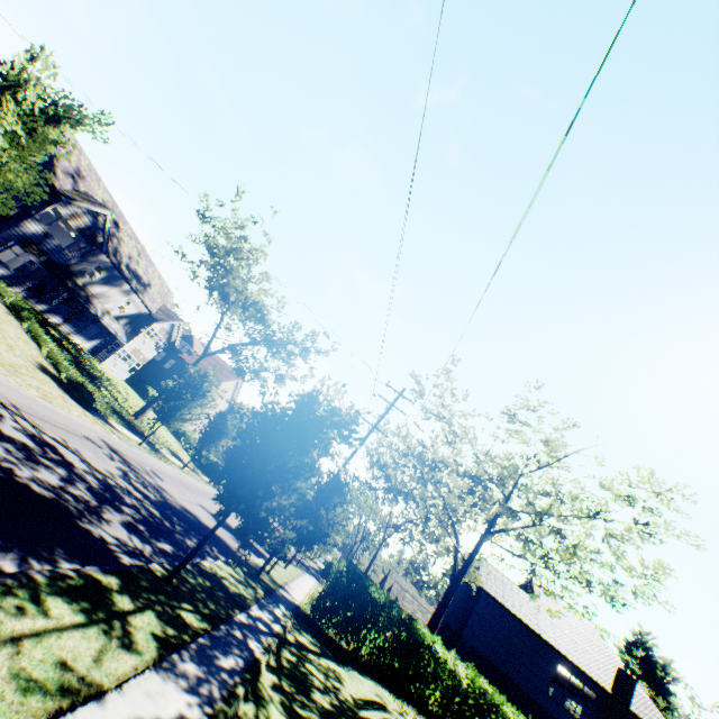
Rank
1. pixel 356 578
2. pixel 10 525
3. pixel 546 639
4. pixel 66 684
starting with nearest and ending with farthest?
1. pixel 66 684
2. pixel 10 525
3. pixel 356 578
4. pixel 546 639

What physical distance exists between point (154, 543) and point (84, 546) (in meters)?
3.49

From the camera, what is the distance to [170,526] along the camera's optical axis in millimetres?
12961

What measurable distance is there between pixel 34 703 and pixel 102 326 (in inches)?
1516

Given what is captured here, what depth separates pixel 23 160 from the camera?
941cm

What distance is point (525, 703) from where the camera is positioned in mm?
23781

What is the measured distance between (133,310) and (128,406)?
11380mm

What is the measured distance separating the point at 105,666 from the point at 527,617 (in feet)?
100.0

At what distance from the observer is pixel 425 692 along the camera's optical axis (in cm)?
1631

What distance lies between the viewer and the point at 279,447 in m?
9.12

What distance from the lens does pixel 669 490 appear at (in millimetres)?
16578

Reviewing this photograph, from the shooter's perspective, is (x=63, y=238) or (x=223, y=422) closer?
(x=223, y=422)

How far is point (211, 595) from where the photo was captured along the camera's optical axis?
32.5 feet

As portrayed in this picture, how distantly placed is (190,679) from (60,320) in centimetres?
3528

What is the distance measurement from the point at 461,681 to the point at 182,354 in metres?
48.4

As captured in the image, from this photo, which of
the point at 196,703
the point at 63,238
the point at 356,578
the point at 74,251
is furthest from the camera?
the point at 63,238

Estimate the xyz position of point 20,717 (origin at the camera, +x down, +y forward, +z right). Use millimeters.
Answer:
(3400, 3416, -3219)

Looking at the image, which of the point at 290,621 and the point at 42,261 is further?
the point at 42,261

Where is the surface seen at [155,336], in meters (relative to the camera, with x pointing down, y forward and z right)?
(-2.53, 39.47, -22.39)

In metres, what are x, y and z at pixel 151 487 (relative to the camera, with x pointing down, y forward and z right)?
(5.58, 15.73, -9.12)

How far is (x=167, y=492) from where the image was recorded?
17375mm

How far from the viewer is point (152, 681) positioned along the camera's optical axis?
5.23 metres

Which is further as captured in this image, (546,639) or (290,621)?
(546,639)
